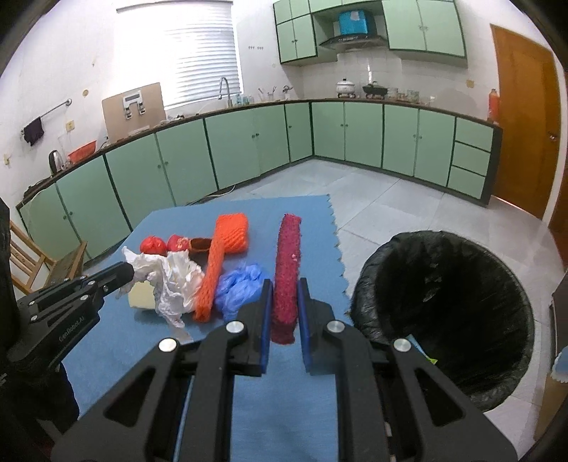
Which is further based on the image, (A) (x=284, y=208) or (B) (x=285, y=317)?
(A) (x=284, y=208)

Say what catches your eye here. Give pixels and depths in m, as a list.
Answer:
- black-lined bin (444, 320): 0.370 m
- blue table (291, 419): 0.168 m

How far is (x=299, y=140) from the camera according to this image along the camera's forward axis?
236.0 cm

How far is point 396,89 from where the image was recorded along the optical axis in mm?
1570

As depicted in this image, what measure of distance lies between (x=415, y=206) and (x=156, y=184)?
2029 millimetres

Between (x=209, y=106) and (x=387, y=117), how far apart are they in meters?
1.788

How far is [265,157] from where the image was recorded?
2.113m

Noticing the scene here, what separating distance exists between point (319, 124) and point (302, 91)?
35.11 inches

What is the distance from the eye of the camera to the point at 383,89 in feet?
5.623

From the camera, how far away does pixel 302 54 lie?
6.516 feet

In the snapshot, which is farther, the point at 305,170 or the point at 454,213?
the point at 305,170

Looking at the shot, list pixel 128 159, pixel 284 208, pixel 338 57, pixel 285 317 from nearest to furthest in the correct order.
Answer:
1. pixel 285 317
2. pixel 284 208
3. pixel 128 159
4. pixel 338 57

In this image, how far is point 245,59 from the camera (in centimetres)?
195.2

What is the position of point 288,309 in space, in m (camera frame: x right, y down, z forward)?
(0.002, 0.038, 0.105)

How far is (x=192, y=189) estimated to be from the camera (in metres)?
1.715

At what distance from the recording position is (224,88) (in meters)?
1.925

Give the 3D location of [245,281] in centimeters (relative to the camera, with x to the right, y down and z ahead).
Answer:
(-5.5, 6.6, 29.1)

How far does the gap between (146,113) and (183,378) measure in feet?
6.488
